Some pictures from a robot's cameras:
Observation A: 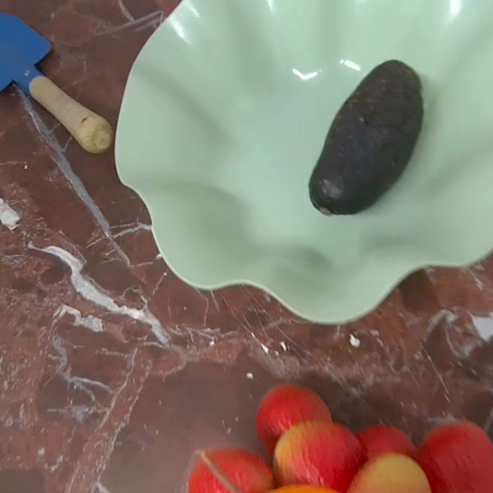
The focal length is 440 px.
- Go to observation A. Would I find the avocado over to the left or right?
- Right
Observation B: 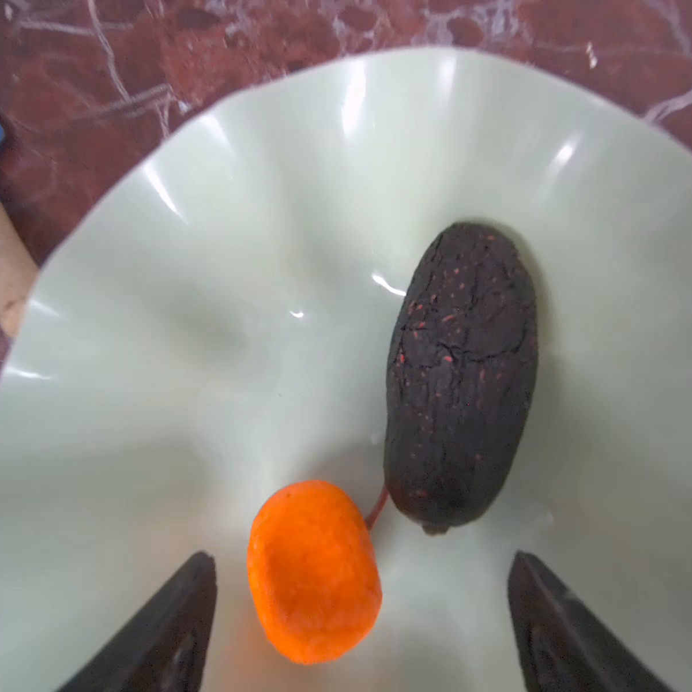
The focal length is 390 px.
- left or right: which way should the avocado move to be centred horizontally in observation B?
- Left
